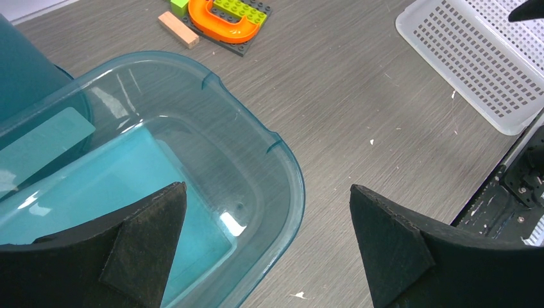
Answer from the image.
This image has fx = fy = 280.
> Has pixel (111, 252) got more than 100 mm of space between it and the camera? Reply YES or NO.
NO
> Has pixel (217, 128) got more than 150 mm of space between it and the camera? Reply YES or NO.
YES
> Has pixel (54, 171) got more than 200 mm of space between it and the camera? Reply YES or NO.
YES
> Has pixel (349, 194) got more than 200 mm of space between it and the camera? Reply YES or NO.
YES
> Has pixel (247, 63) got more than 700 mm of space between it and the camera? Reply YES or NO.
NO
